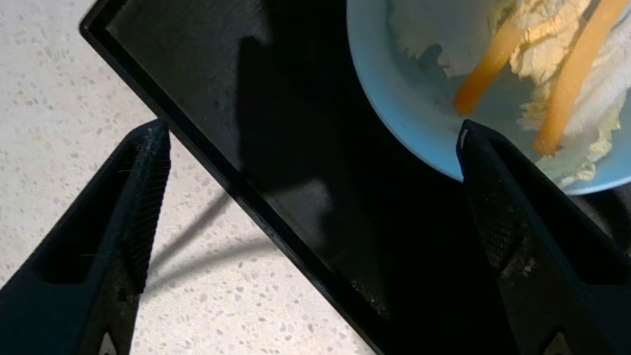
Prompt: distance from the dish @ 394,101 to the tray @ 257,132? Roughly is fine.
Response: 8 cm

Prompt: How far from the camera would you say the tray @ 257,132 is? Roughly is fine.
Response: 23 cm

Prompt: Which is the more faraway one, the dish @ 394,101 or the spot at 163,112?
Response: The spot at 163,112

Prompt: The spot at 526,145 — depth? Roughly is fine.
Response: 18 cm

